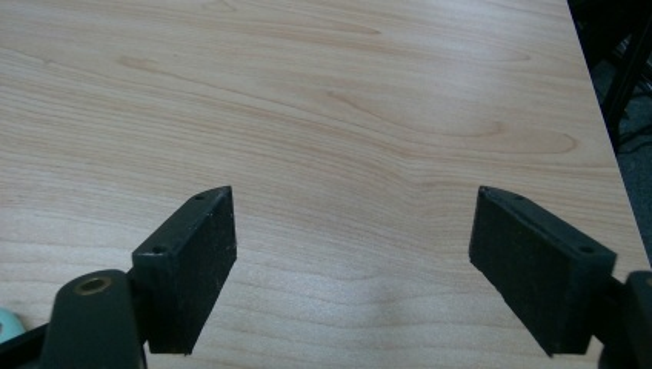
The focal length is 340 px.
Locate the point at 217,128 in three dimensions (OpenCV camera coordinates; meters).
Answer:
(-0.054, -0.028, 0.168)

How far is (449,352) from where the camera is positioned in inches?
5.10

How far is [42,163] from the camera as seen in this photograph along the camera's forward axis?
15.1 cm

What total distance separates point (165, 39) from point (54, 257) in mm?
129

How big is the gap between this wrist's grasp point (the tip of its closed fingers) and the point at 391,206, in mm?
49

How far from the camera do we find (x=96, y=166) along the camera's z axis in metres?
0.153

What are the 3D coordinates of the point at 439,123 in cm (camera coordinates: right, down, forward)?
(6.2, -3.3, 18.1)

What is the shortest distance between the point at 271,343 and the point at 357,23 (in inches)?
7.42

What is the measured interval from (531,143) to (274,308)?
158 millimetres

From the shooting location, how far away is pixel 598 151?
0.182 metres

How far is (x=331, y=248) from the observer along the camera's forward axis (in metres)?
0.145

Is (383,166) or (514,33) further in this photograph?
(514,33)

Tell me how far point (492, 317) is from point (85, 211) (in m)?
0.178

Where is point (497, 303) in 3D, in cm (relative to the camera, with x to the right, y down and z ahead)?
(7.2, 5.0, 14.0)

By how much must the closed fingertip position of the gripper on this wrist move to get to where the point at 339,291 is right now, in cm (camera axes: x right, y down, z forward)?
(-0.3, 3.7, 2.5)

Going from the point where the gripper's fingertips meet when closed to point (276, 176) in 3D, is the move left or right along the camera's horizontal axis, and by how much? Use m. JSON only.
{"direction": "left", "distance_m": 0.032}

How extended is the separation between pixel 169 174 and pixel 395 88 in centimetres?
12.8

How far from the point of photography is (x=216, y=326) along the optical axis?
0.128 metres

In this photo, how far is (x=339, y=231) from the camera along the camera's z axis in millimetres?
149

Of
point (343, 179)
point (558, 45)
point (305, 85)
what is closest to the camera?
point (343, 179)

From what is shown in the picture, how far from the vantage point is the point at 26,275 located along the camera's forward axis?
13.0cm

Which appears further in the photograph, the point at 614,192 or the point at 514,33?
the point at 514,33

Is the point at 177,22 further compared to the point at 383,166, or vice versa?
the point at 177,22

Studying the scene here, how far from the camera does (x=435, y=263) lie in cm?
14.5

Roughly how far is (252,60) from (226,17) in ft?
0.132

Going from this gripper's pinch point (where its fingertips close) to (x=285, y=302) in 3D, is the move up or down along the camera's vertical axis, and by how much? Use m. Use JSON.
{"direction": "down", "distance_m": 0.041}

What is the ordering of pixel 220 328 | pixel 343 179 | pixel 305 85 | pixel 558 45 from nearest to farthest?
pixel 220 328 → pixel 343 179 → pixel 305 85 → pixel 558 45
